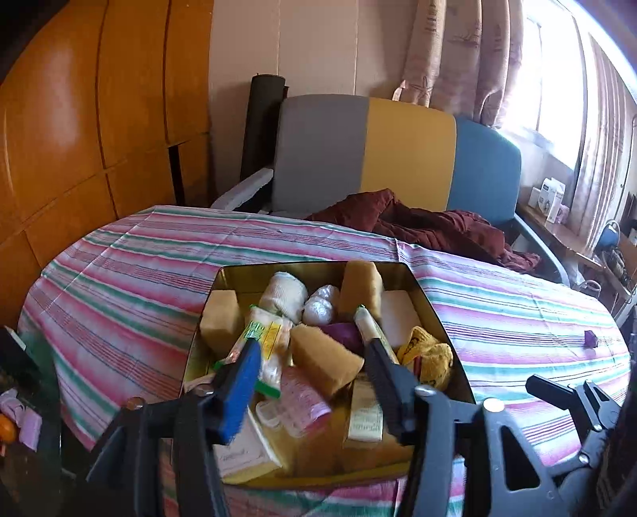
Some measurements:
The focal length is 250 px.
Prompt: Is it more than 120 cm from the camera to pixel (390, 229)?
Response: No.

Prompt: How far away does the maroon garment @ (430, 227) sit from the point where this was shot? I need it in centimeters.
Response: Somewhere near 58.6 cm.

Prompt: How far back from the lens is the gold tin @ (315, 267)? I need it in centimeters.
Response: Somewhere near 34.6 cm.

Prompt: Find out if pixel (390, 210) is farther than 30 cm from the camera
Response: Yes.

